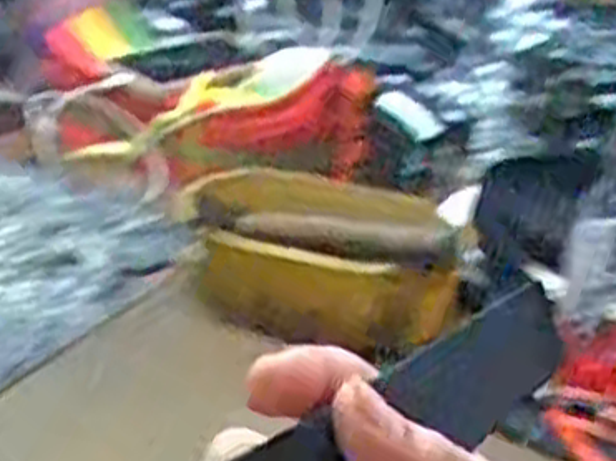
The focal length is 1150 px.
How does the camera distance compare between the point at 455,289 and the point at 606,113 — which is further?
the point at 606,113

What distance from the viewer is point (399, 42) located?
988 mm

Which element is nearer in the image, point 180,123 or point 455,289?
point 455,289

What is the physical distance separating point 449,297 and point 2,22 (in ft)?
1.589

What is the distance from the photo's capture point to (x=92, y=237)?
1.525ft

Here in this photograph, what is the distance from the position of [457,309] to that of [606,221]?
0.341ft

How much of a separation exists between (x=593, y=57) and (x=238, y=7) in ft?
1.022

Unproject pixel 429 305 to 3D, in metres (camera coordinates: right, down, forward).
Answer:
(0.073, 0.046, 0.696)

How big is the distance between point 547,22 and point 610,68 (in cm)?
7.2

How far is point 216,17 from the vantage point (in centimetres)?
103.2

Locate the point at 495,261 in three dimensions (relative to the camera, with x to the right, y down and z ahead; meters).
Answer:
(0.122, 0.020, 0.751)

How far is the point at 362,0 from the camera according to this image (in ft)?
3.176

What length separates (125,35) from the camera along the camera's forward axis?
3.183 feet

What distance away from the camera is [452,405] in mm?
742

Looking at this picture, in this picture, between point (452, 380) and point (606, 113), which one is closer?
point (452, 380)

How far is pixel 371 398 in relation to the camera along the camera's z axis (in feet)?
0.760

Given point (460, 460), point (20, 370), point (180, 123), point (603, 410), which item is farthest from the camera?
point (180, 123)

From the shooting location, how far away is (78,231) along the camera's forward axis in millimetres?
467

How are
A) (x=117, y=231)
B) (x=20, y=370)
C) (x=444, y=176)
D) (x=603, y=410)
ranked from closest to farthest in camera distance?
(x=20, y=370), (x=117, y=231), (x=603, y=410), (x=444, y=176)

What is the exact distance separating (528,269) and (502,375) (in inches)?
3.31

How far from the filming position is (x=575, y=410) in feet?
2.186

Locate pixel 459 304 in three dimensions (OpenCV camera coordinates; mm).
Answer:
(92, 45, 702)
